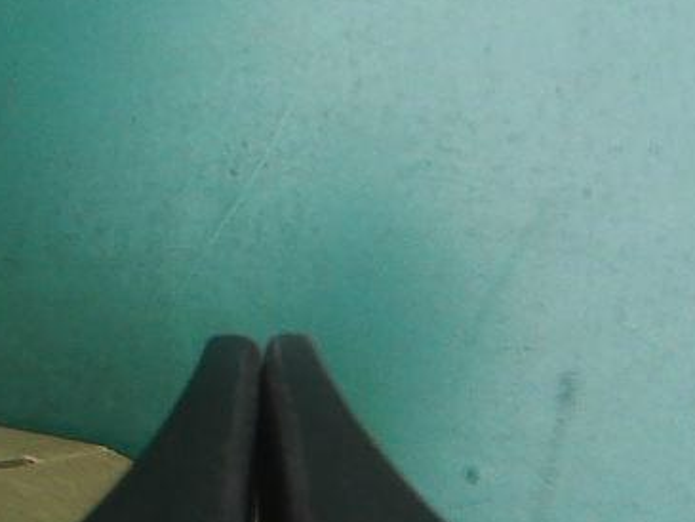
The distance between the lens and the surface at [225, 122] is 29.7 cm.
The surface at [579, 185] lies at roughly 29.2 cm from the camera.
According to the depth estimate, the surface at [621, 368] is 29.2 cm from the camera.
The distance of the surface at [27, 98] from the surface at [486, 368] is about 16.9 cm.
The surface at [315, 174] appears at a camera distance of 29.6 cm.
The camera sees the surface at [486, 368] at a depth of 29.4 cm.
